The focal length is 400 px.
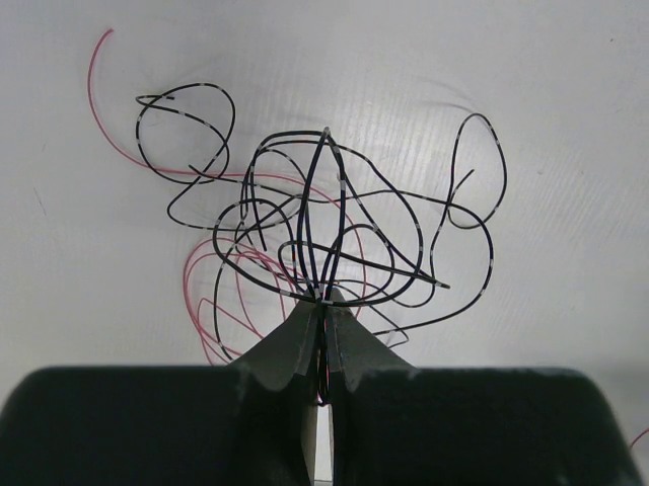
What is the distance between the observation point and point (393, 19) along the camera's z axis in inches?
8.53

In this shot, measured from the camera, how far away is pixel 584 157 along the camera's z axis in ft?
0.84

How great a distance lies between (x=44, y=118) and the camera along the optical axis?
22.2cm

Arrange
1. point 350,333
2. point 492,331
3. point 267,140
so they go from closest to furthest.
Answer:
1. point 350,333
2. point 267,140
3. point 492,331

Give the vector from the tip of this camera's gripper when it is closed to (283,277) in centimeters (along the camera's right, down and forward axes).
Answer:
(-2.8, 0.2, 12.1)

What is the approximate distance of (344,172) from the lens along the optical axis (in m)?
0.25

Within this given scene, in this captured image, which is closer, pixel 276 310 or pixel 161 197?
pixel 161 197

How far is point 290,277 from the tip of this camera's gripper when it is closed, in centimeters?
12.0

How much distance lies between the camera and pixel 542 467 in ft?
0.09

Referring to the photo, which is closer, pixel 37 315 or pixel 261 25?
pixel 261 25

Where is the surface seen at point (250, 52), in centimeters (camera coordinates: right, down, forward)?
(-4.2, -10.8, 21.7)

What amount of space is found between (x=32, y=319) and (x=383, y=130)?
10.42 inches

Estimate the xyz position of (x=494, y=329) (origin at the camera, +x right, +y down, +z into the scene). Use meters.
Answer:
(0.129, 0.062, 0.305)

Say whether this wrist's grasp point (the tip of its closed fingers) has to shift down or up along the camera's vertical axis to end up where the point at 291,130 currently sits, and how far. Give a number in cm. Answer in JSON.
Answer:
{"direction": "up", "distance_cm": 8.8}

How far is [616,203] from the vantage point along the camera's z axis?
27.2 cm

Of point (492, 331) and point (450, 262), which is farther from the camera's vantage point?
point (492, 331)

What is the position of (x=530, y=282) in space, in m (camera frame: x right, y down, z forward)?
(0.150, 0.025, 0.291)

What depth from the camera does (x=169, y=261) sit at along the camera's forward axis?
26.0 centimetres

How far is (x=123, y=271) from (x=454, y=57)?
0.803 ft

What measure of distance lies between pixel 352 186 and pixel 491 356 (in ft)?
0.60

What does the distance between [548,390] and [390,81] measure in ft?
0.74

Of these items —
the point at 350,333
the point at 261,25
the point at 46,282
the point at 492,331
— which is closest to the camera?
the point at 350,333

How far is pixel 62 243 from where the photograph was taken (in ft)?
0.82

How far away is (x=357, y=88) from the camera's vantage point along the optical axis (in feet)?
0.75

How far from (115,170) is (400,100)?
174 mm

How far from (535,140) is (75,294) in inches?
12.46

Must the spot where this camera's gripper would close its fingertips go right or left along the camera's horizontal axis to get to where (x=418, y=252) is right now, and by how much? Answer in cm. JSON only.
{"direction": "right", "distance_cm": 6.4}
